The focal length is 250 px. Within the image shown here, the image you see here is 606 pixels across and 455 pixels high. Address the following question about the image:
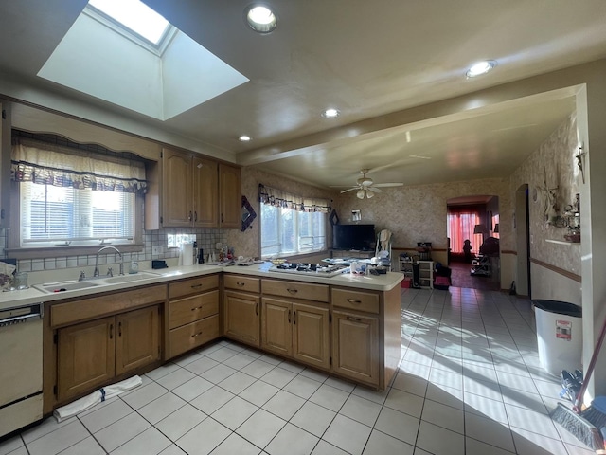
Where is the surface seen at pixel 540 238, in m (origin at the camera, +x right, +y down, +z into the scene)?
(3.42, 0.16, 3.60)

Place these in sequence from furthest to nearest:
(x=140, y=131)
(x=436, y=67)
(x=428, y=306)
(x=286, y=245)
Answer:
(x=286, y=245)
(x=428, y=306)
(x=140, y=131)
(x=436, y=67)

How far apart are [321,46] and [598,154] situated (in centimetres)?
200

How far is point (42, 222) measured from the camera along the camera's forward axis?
2.15m

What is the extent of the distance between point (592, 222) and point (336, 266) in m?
1.97

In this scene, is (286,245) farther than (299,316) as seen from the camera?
Yes

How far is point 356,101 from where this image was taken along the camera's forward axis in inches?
85.6

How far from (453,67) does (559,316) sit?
232 centimetres

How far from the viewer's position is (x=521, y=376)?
88.0 inches

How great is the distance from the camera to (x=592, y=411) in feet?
5.17

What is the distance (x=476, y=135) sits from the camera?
304cm

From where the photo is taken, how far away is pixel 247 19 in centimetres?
132

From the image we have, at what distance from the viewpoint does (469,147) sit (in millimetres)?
3463

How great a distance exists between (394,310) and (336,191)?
517 centimetres

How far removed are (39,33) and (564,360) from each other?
4.54 m

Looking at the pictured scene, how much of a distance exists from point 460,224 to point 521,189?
20.9ft

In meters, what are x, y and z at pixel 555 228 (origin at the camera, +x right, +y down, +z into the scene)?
(3.00, 0.02, 2.97)

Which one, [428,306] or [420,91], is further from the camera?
[428,306]

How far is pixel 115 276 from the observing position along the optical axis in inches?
98.2

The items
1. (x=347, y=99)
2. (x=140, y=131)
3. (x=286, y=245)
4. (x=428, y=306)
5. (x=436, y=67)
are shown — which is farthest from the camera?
(x=286, y=245)

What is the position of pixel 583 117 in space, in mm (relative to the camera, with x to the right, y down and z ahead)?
(1992, -783, 1775)

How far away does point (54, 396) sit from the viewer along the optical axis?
1.79 m

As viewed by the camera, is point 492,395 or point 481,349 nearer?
point 492,395
